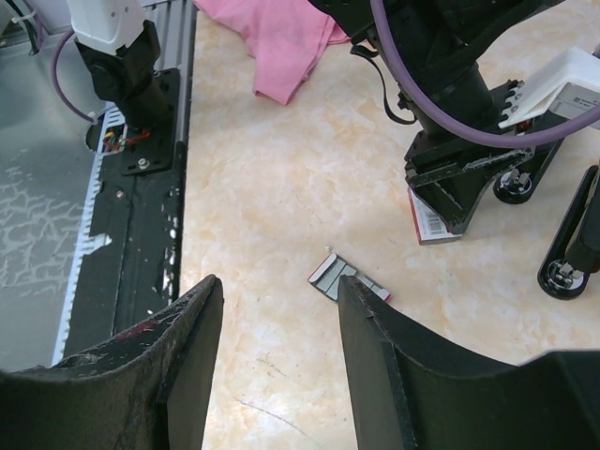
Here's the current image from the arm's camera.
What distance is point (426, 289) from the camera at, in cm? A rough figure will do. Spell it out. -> Thirty-nine centimetres
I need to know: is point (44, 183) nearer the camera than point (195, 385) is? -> No
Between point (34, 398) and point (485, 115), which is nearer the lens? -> Point (34, 398)
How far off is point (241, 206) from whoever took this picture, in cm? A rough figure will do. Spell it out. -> Forty-seven centimetres
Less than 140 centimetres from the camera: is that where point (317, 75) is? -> Yes
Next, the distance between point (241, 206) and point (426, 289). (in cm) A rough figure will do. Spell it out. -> Twenty-two centimetres
